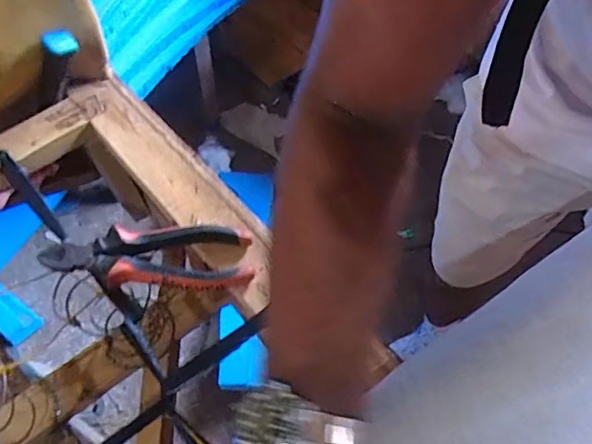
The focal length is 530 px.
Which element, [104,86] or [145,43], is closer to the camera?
[104,86]

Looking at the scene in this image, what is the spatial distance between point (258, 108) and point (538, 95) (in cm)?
101.5

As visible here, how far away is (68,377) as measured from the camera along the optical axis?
52.4 centimetres

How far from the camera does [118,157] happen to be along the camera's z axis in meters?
0.529

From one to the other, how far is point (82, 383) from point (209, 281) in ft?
0.679

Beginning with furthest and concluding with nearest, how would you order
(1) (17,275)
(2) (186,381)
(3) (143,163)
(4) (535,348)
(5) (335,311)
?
1. (1) (17,275)
2. (3) (143,163)
3. (2) (186,381)
4. (4) (535,348)
5. (5) (335,311)

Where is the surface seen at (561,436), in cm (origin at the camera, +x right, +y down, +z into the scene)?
(15.6, 12.6, 31.6)

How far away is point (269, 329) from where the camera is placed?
29.6 cm

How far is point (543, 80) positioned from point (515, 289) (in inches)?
8.82

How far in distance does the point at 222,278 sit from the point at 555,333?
0.244m

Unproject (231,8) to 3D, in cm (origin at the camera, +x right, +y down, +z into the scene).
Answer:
(-15.1, -50.0, 122.5)

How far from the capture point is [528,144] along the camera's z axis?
569 mm

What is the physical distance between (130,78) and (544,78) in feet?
2.530

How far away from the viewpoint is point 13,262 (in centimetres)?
116.5

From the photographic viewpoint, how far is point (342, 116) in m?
0.310

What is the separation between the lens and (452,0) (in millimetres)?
246

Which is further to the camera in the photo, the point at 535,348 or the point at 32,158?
the point at 32,158

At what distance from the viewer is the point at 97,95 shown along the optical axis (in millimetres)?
561

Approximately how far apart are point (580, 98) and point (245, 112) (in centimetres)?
104.5

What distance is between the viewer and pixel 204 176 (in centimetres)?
49.8

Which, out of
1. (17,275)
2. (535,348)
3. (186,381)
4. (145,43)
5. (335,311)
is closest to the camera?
(335,311)

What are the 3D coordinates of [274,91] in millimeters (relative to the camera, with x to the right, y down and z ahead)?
(-63, -374, 1499)
